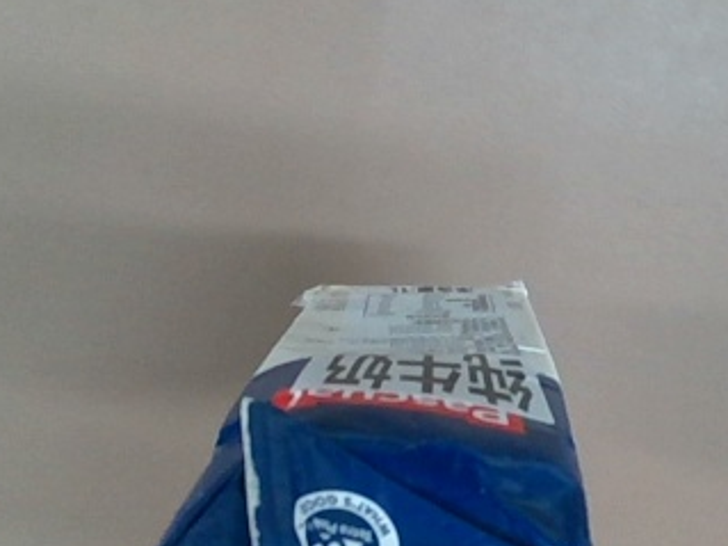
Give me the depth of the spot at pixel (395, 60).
about 45.9 cm

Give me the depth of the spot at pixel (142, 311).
about 50.4 cm

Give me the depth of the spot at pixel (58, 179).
about 49.4 cm

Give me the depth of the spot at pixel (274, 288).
about 49.2 cm

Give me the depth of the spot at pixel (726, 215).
about 45.4 cm

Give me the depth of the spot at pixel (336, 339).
about 20.0 cm

